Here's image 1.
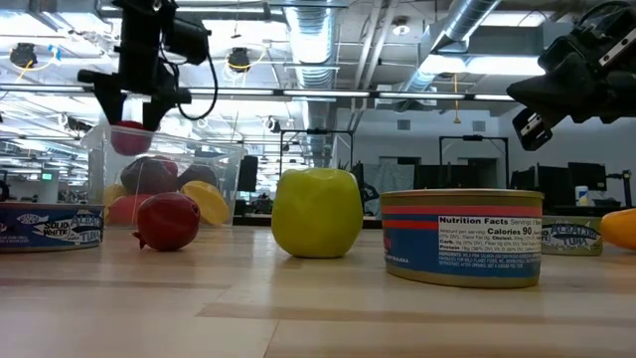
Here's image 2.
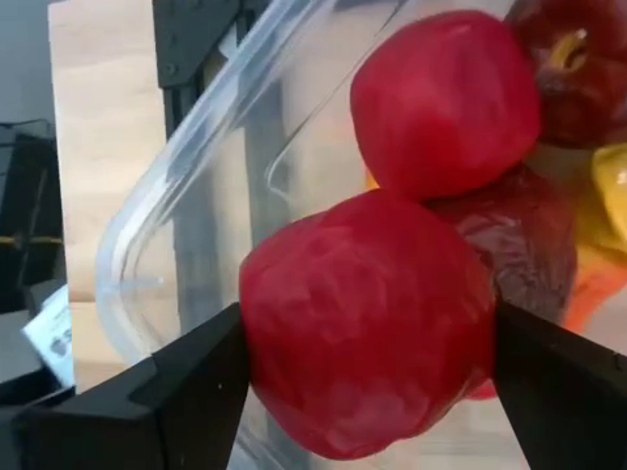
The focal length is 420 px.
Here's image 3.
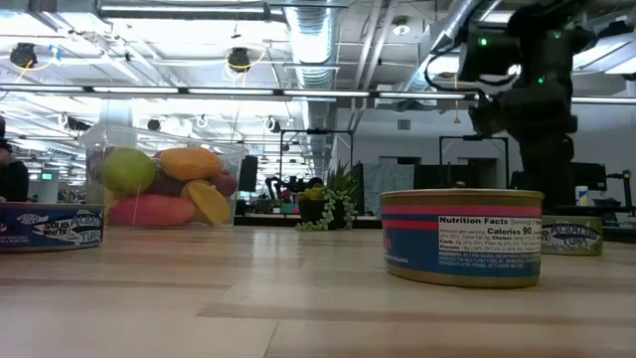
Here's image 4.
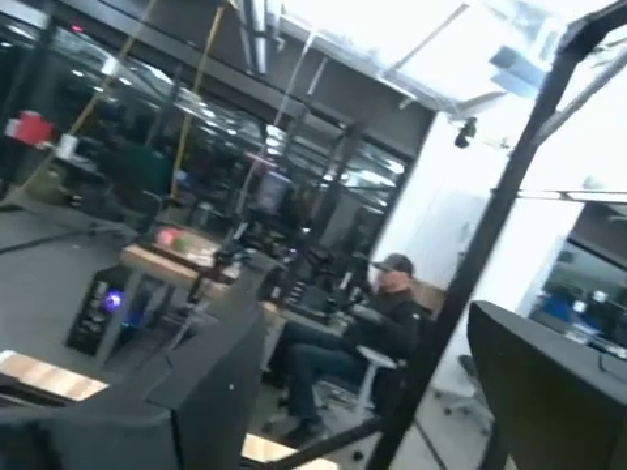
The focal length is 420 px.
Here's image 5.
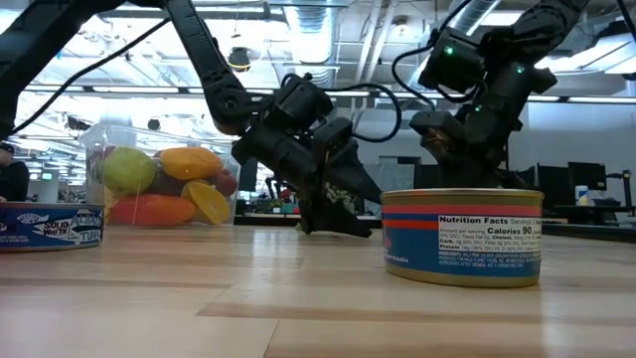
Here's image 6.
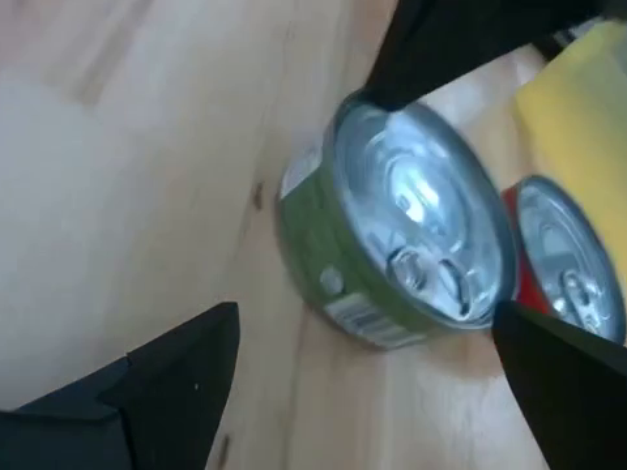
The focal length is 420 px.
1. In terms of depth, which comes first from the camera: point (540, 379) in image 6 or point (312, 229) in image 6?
point (540, 379) in image 6
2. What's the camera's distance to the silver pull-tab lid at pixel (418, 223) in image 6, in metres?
0.131
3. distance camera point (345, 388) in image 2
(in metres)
0.087
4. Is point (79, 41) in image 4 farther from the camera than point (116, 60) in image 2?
Yes
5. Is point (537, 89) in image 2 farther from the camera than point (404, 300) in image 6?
Yes
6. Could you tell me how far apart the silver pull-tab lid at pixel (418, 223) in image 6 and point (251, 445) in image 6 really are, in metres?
0.079
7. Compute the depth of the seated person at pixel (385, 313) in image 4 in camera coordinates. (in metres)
2.466
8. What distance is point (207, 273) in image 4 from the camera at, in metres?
2.086
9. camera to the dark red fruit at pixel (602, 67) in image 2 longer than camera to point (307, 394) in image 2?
Yes
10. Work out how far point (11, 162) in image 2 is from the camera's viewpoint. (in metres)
1.179
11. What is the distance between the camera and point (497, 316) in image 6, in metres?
0.104
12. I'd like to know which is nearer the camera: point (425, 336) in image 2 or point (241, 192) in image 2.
point (425, 336) in image 2
